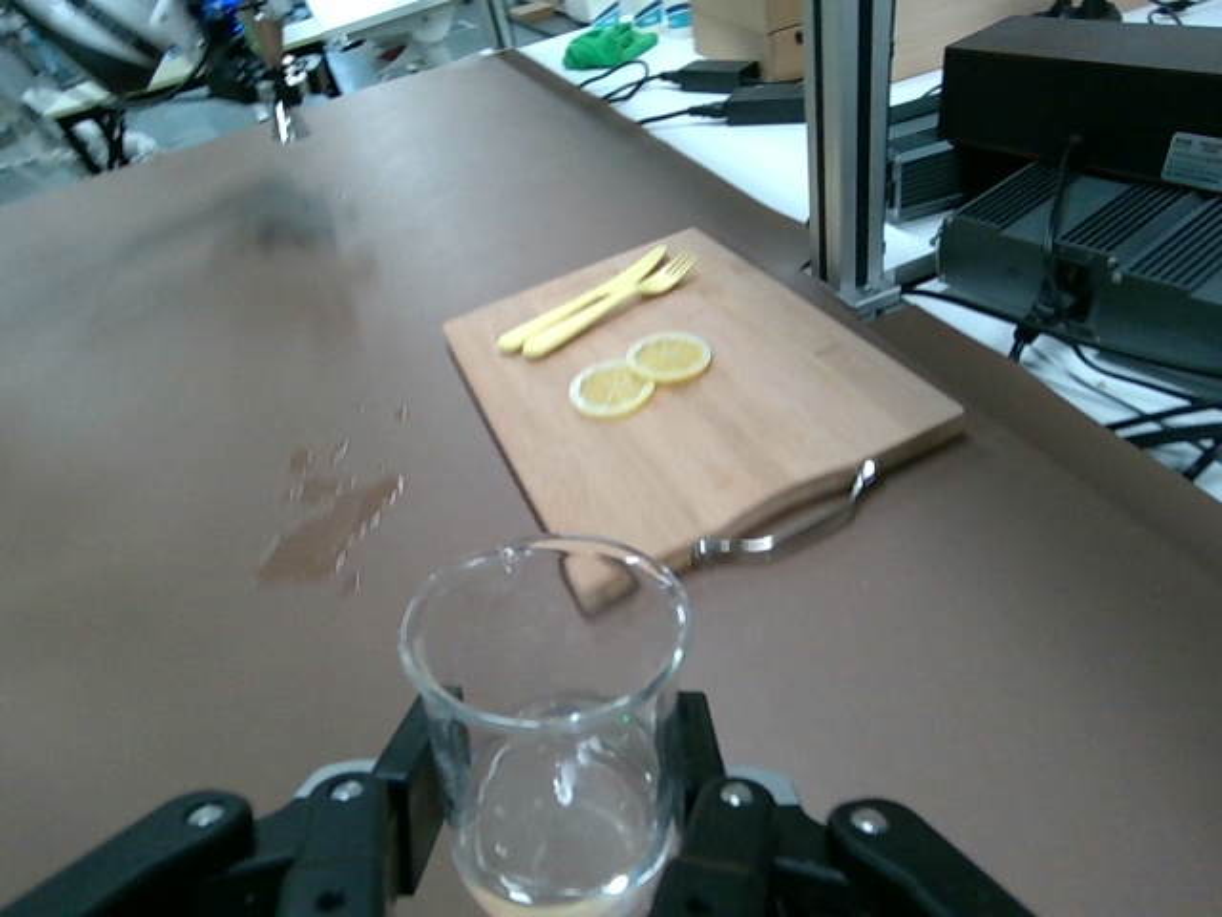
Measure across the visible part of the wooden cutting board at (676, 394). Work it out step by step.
True size ≈ 23.6 cm
Opposite edges: (514, 469), (835, 322)
Size in the image = √((835 − 514)² + (469 − 322)²) = 353 px
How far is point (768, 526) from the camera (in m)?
0.392
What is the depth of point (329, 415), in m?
0.572
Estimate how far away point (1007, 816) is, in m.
0.271
